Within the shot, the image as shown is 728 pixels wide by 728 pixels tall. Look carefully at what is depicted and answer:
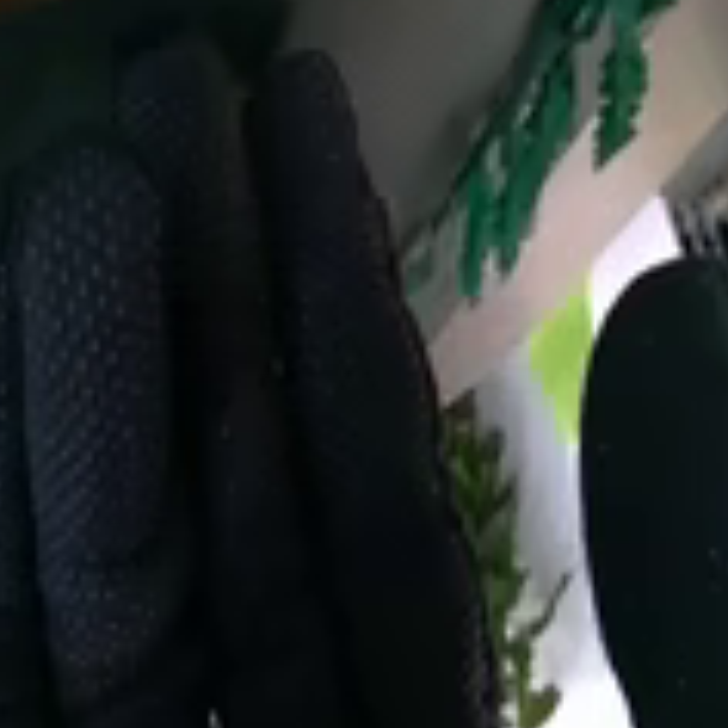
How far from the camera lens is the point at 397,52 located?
0.588ft

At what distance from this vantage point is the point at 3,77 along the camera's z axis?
104 millimetres

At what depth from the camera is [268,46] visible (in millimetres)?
144

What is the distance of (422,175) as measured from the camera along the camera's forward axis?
24.0 centimetres

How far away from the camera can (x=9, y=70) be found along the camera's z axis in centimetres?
10.4

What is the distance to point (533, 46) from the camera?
0.23m

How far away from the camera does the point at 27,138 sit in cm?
11.5

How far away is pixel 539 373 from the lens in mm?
3551

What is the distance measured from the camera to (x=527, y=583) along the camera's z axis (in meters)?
3.60
